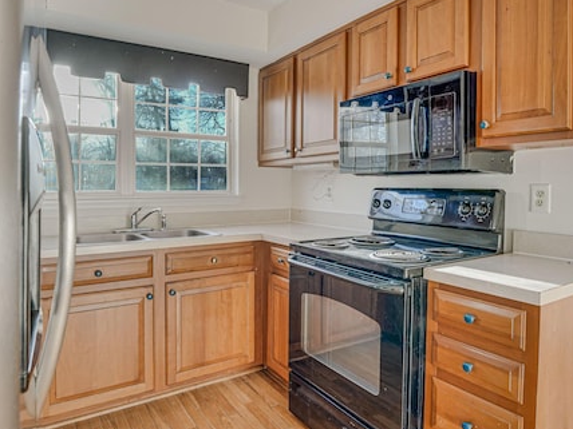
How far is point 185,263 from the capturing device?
245 cm

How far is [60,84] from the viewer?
8.90 feet

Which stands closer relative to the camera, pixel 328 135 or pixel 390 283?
pixel 390 283

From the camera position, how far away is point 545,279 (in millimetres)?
1408

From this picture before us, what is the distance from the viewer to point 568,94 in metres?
1.44

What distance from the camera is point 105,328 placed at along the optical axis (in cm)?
222

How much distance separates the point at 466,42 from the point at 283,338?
1.80 m

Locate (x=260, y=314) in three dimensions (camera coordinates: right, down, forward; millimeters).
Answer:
(-165, 639, 2721)

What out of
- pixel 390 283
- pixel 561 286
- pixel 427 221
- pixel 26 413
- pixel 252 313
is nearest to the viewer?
pixel 26 413

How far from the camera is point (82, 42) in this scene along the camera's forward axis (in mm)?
2573

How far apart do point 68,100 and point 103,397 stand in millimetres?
1809

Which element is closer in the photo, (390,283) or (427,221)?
(390,283)

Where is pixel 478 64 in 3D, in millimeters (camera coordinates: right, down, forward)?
(774, -603, 1728)

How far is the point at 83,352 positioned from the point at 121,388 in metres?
0.29

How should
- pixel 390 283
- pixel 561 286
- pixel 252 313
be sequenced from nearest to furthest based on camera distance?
pixel 561 286 < pixel 390 283 < pixel 252 313

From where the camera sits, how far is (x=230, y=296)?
8.56 ft

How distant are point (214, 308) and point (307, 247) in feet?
2.59

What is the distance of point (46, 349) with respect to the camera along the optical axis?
0.75 metres

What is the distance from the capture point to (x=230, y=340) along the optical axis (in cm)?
263

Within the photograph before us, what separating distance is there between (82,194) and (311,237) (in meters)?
1.48

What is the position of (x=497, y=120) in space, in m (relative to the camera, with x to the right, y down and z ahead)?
(0.82, -0.37, 1.67)

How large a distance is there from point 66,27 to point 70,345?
1759 mm

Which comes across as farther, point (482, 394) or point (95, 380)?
point (95, 380)
